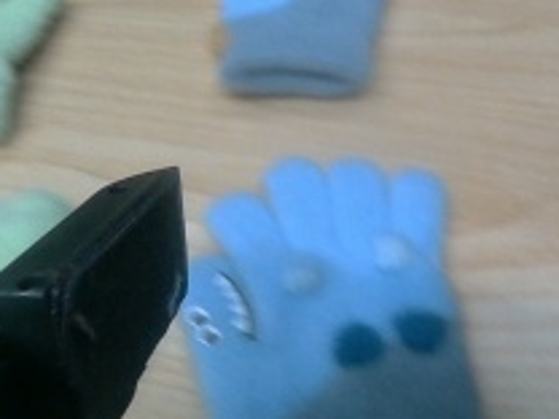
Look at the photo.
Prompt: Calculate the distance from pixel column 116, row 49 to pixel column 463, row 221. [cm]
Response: Roughly 16.4 centimetres.

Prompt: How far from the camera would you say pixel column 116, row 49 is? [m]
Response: Roughly 0.258 metres.

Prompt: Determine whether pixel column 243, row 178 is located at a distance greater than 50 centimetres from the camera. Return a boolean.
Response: False

